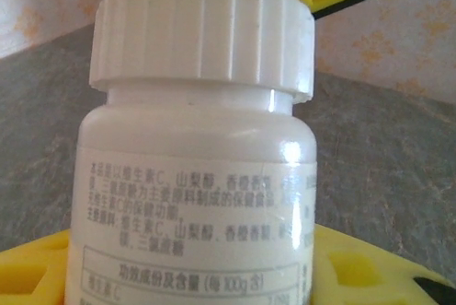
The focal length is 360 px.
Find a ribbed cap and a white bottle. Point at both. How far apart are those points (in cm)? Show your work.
Ribbed cap: pixel (187, 28), depth ≈ 5.2 cm
White bottle: pixel (192, 212), depth ≈ 4.9 cm
Difference across the image ≈ 2.5 cm
Depth difference = 5.2 - 4.9 = 0.3 cm
Distance = √(difference across the image² + depth difference²) = √(2.5² + 0.3²) = 2.5 cm
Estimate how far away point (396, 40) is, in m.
0.543
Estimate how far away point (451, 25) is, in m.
0.503
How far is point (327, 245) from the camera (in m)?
0.070
